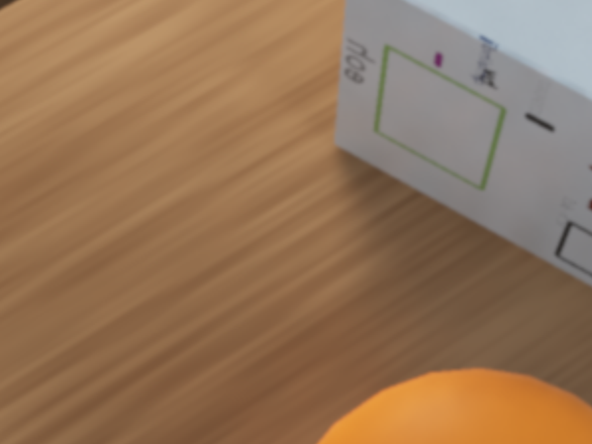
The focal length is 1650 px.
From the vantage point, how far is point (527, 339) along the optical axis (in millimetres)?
379

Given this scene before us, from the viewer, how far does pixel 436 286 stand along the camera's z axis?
0.384 meters

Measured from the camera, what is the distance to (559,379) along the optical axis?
37.5 centimetres

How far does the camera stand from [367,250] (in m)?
0.388

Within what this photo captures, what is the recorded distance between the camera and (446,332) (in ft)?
1.245
